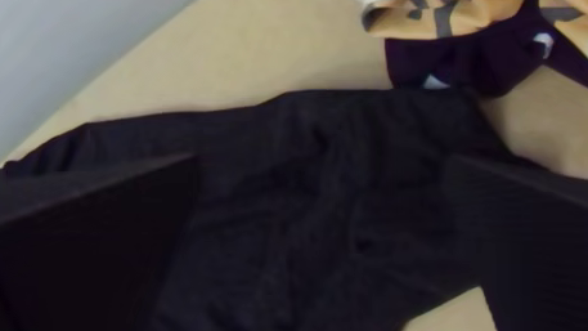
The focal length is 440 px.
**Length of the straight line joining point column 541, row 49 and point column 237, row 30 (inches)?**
About 10.0 inches

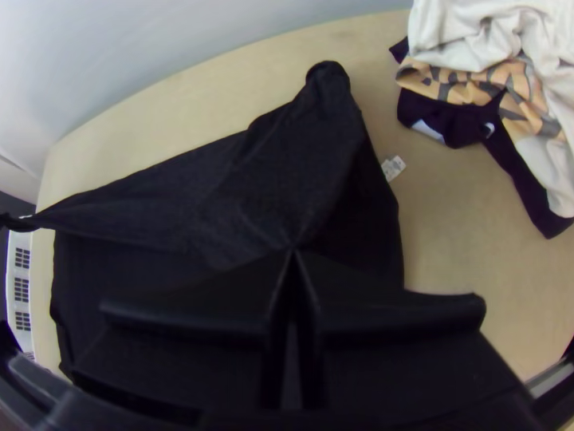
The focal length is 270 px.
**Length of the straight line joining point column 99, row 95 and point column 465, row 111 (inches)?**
About 27.2 inches

